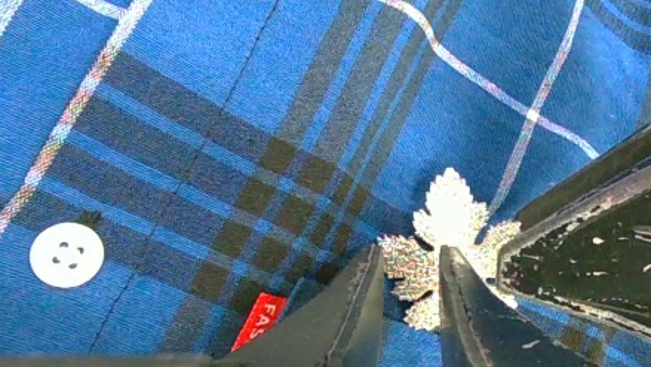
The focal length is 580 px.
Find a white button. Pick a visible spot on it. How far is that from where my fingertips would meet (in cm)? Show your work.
Where the fingertips would meet: pixel (407, 261), depth ≈ 14.9 cm
White button: pixel (67, 256), depth ≈ 11.2 cm
Ahead = object depth − fingertip depth = 11.2 − 14.9 = -3.7 cm
Right of the fingertips ≈ -6.7 cm
Down from the fingertips ≈ -0.6 cm
Distance = √(ahead² + right² + down²) = √((-3.7)² + (-6.7)² + (-0.6)²) = 7.7 cm
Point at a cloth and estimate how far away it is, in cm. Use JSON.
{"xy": [487, 0], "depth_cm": 16.5}
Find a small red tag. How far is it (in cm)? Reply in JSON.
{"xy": [269, 305], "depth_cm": 13.2}
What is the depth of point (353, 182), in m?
0.142
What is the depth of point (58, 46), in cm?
11.3
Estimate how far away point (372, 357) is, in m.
0.112
